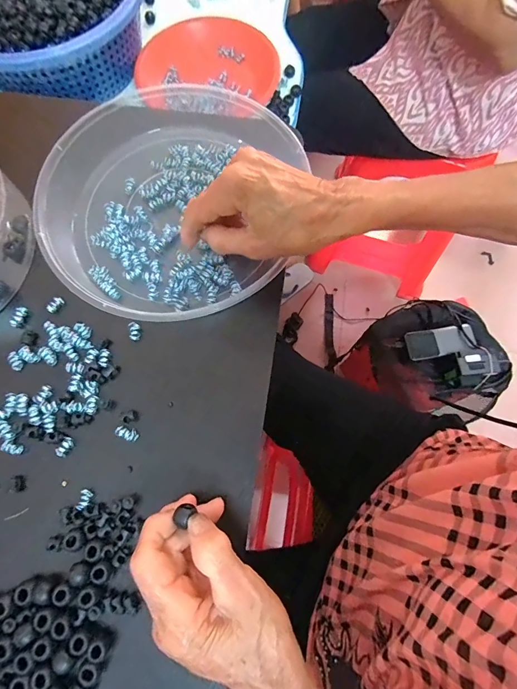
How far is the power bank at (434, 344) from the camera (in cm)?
68.2
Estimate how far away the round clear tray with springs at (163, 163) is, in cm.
33.6
